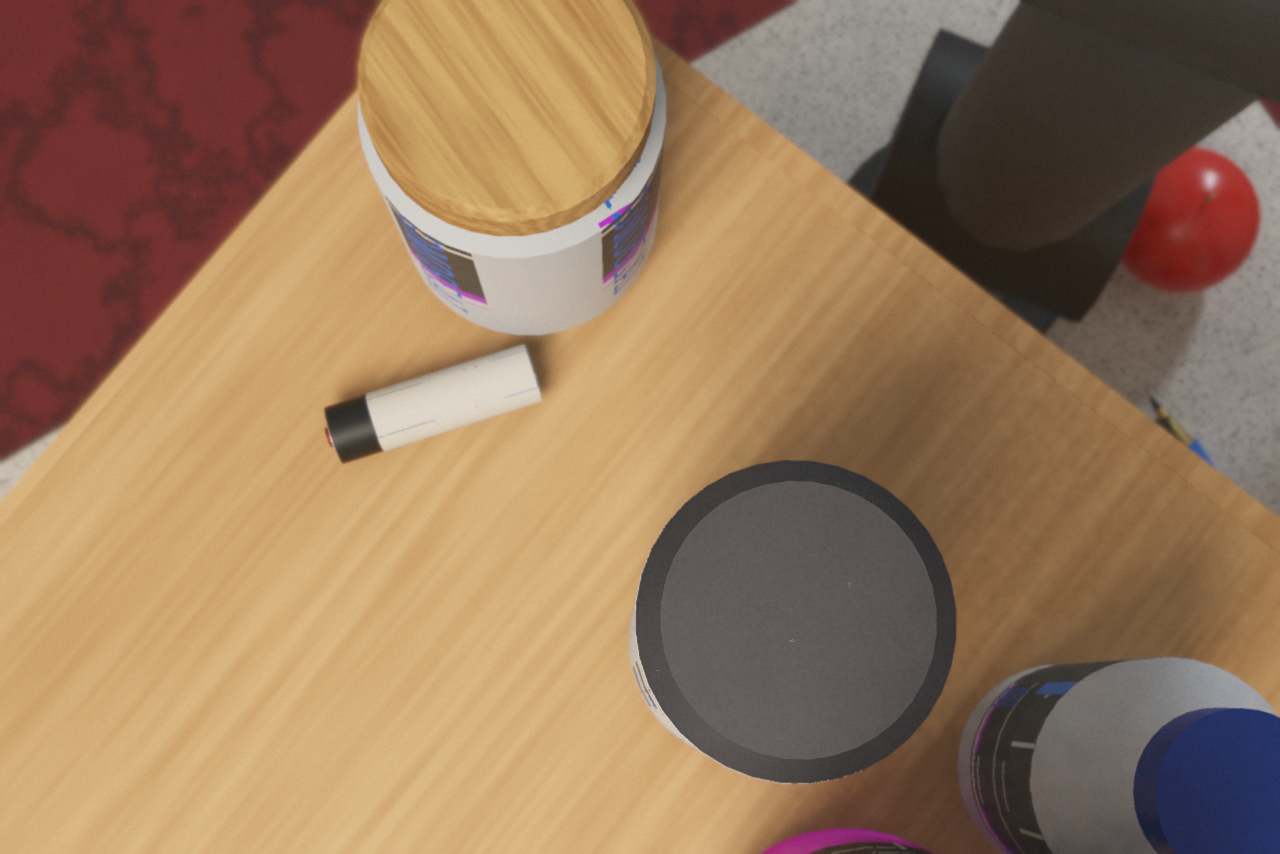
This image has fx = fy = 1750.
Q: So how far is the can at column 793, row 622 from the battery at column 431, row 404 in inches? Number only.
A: 5.9
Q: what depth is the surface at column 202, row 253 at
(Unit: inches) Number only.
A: 67.8
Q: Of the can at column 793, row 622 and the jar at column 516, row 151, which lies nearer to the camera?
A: can
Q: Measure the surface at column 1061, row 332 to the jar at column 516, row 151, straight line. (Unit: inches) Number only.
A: 24.2
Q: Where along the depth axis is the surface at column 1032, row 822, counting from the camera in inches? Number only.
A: 13.5
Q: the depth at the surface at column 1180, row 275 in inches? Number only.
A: 33.5
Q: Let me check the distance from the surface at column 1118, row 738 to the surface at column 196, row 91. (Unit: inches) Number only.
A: 62.0
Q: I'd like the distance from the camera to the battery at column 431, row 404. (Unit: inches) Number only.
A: 16.1
